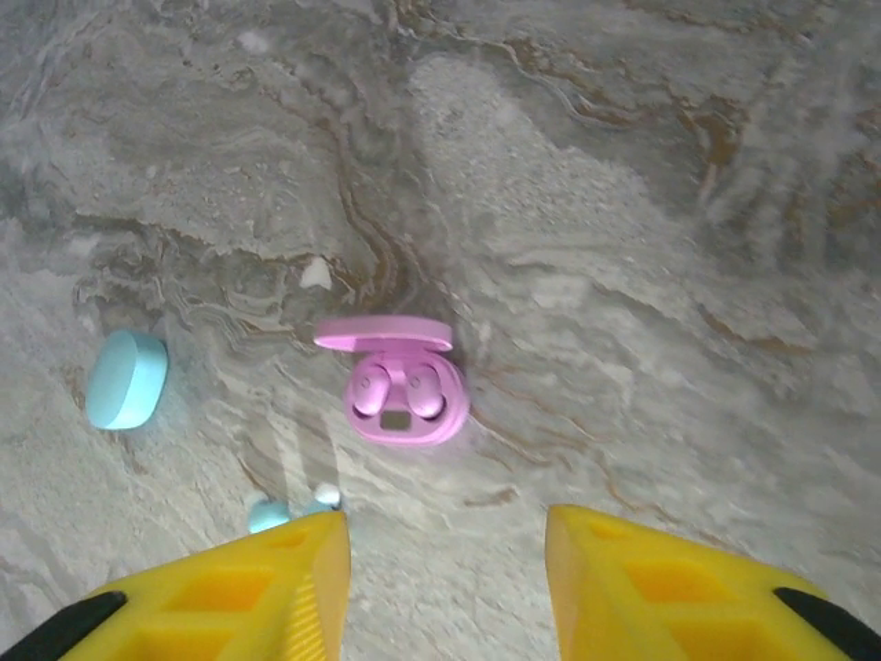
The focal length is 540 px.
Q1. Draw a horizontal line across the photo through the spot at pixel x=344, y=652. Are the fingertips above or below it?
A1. The fingertips appear above the spot at pixel x=344, y=652 in the photo.

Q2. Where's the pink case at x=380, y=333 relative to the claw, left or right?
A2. I'd say left.

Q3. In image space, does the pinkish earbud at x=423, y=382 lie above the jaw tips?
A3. Yes.

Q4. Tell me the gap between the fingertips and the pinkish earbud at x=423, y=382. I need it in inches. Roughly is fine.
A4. roughly 5 inches

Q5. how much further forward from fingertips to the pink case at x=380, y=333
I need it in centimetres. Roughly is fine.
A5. 11 centimetres more.

